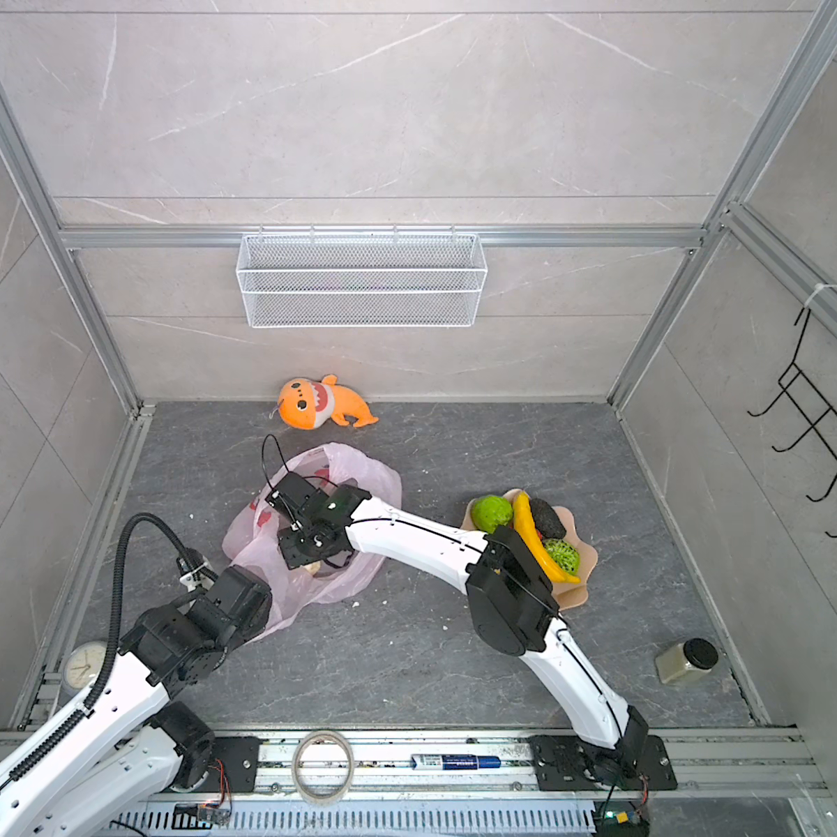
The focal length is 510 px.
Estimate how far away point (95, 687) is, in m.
0.484
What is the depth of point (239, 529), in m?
0.912
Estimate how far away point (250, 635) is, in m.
0.696
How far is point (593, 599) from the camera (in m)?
0.922
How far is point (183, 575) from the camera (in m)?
0.696
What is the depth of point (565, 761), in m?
0.748
